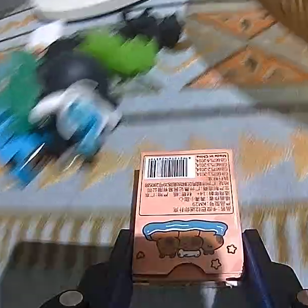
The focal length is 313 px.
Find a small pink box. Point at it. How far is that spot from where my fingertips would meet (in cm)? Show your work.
Where the fingertips would meet: at (187, 244), depth ≈ 12.9 cm
Small pink box: at (184, 210), depth ≈ 11.7 cm
Ahead = object depth − fingertip depth = 11.7 − 12.9 = -1.2 cm
Right of the fingertips ≈ -0.1 cm
Down from the fingertips ≈ -1.7 cm
Total distance = √(ahead² + right² + down²) = √((-1.2)² + (-0.1)² + (-1.7)²) = 2.1 cm
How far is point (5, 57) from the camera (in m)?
0.24
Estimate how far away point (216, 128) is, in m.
0.17
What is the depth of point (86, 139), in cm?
14.1
